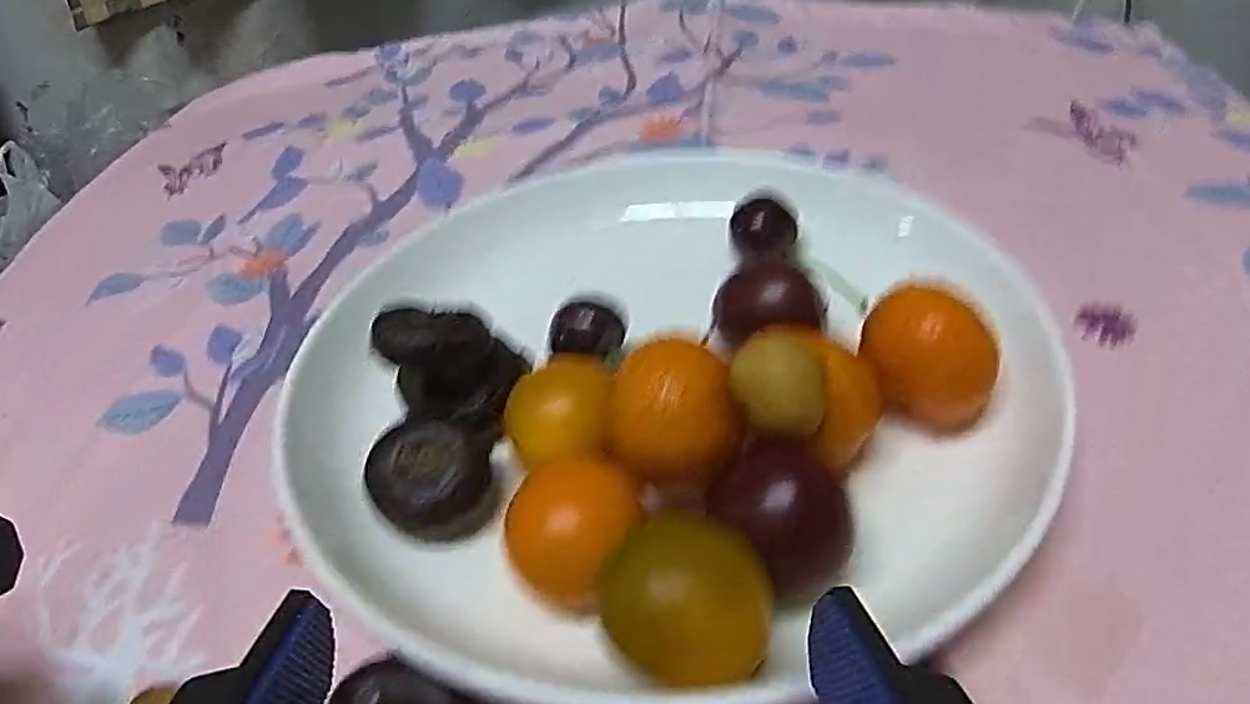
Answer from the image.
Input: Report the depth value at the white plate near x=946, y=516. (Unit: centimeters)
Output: around 20.1 centimeters
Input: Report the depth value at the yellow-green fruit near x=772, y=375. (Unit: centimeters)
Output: around 18.4 centimeters
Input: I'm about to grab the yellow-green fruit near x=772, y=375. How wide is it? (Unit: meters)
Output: around 0.024 meters
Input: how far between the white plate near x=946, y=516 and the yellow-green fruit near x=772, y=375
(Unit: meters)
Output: around 0.072 meters
